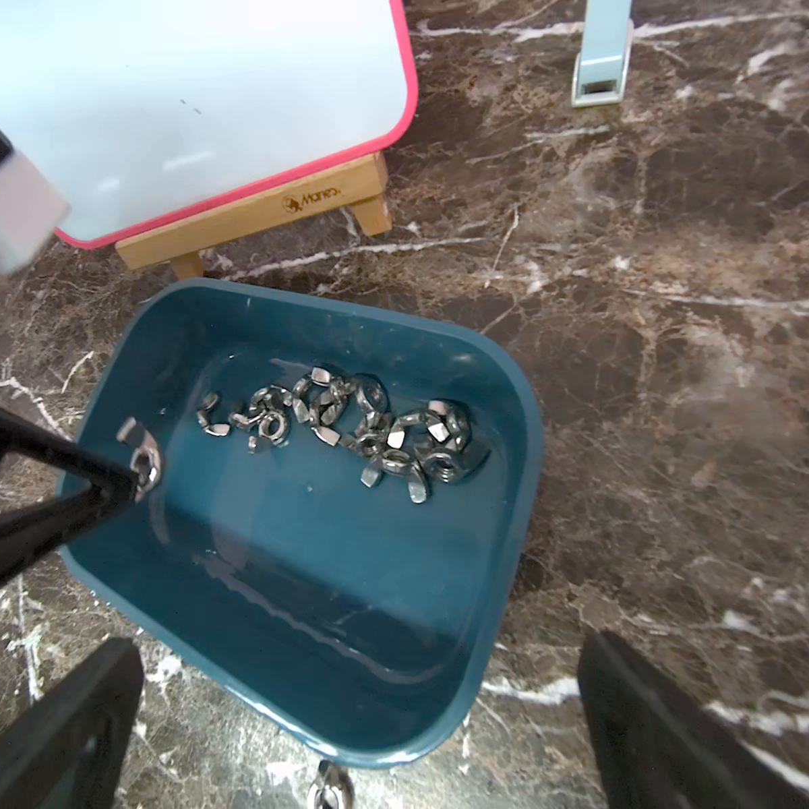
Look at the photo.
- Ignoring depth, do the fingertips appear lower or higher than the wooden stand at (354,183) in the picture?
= lower
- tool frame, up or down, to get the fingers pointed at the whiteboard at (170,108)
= up
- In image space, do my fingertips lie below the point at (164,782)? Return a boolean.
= false
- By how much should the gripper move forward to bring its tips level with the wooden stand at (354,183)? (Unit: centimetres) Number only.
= 22.2
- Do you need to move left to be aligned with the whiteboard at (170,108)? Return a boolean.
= true
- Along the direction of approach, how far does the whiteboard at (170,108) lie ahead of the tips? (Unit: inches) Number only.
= 9.7
